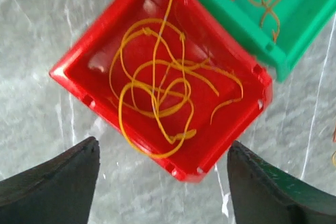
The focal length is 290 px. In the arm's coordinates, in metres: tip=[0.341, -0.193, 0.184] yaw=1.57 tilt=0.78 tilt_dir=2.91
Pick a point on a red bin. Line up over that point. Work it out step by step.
Red bin: pixel (73, 86)
Spot straight below the gripper: (135, 106)
Gap right in the image ≈ -0.053 m
Gap up in the image ≈ 0.024 m
Image right, in the arm's axes = (cos(yaw), sin(yaw)) = (cos(1.57), sin(1.57)) = (0.001, 1.000)
Image up, in the arm's axes = (-sin(yaw), cos(yaw)) = (-1.000, 0.001)
Move = gap right × image right + gap up × image up = -0.053 × (0.001, 1.000) + 0.024 × (-1.000, 0.001) = (-0.024, -0.053) m
Goal = tip + move = (0.341, -0.193) + (-0.024, -0.053) = (0.317, -0.246) m
Length of the move = √((-0.024)² + (-0.053)²) = 0.058 m
Lined up before the move (within 0.02 m)? 0.058 ≥ 0.02, so no
